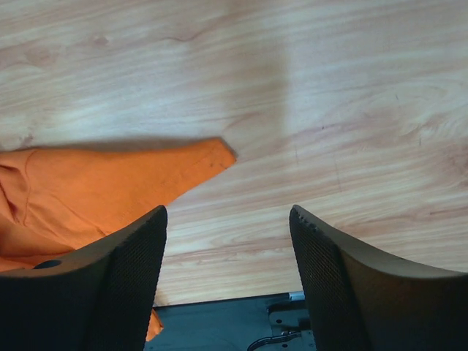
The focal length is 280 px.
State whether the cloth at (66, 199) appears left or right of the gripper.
left
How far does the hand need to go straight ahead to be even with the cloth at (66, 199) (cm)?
5.1 centimetres
